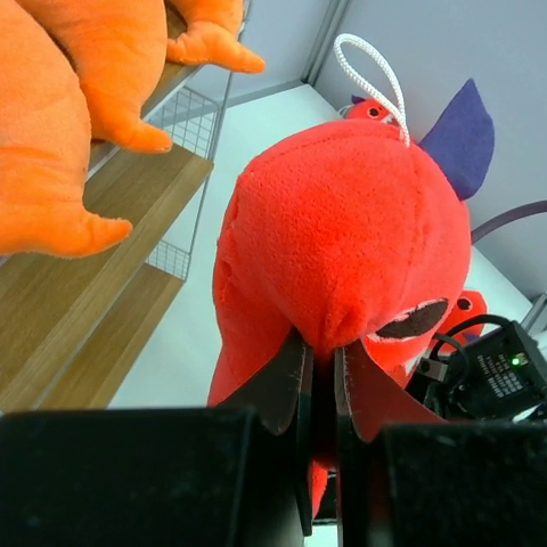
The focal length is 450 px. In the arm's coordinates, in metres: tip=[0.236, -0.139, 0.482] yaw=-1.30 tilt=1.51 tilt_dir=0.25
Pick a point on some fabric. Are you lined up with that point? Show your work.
Fabric: at (21, 120)
Going straight down, the gripper lands at: (324, 331)
Offset right in the picture: about -0.112 m
Offset up in the picture: about 0.059 m
Picture right, in the arm's axes = (cos(yaw), sin(yaw)) = (cos(-1.30), sin(-1.30)) = (0.267, -0.964)
Picture up, in the arm's axes = (-sin(yaw), cos(yaw)) = (0.964, 0.267)
Move = offset right * picture right + offset up * picture up = -0.112 * (0.267, -0.964) + 0.059 * (0.964, 0.267) = (0.027, 0.124) m
Goal = tip + move = (0.236, -0.139) + (0.027, 0.124) = (0.263, -0.015) m
Length of the move = sqrt(0.027^2 + 0.124^2) = 0.127 m
Lined up (within 0.02 m)? 0.127 >= 0.02, so no
